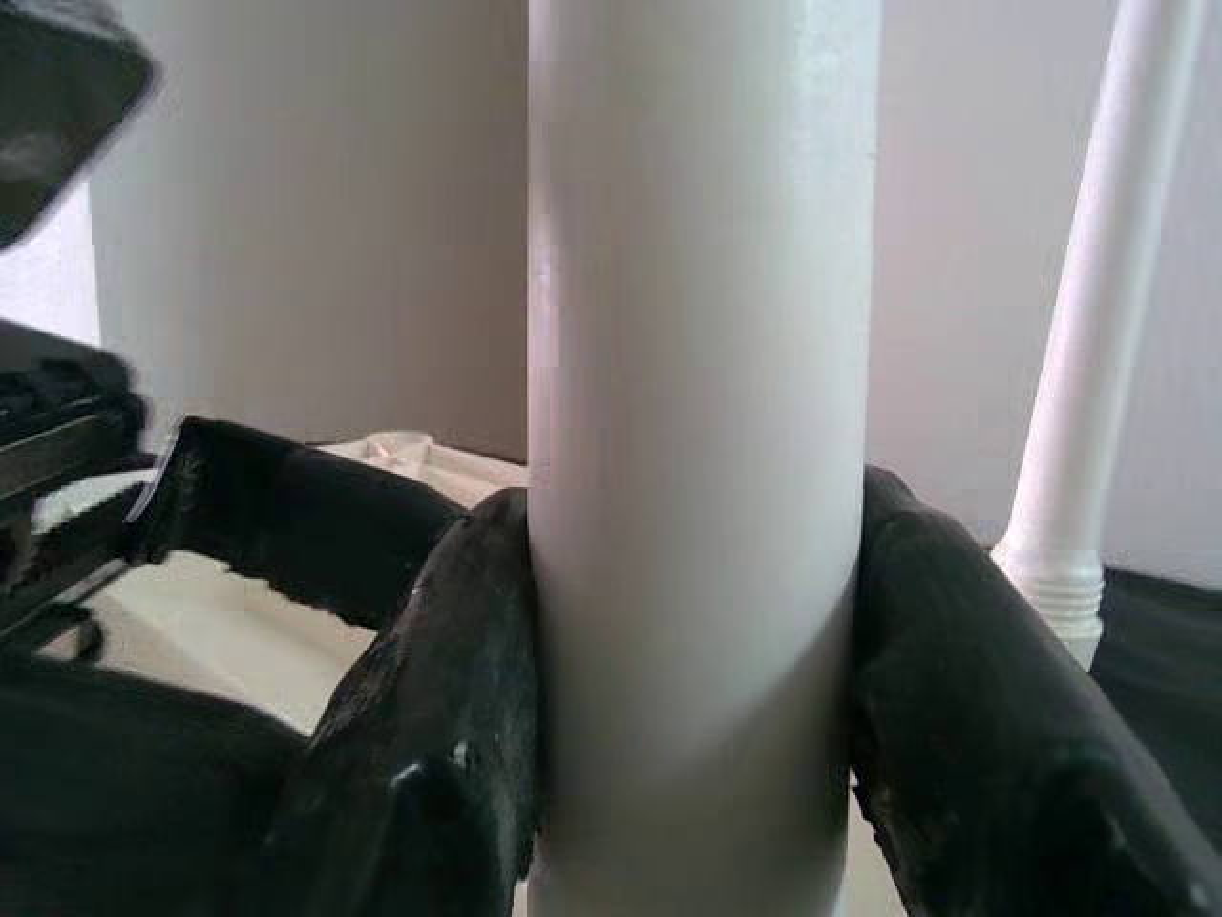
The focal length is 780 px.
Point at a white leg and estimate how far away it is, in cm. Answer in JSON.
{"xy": [701, 132], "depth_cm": 6.2}
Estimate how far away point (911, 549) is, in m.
0.069
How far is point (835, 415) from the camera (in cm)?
6.8
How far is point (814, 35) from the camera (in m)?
0.063
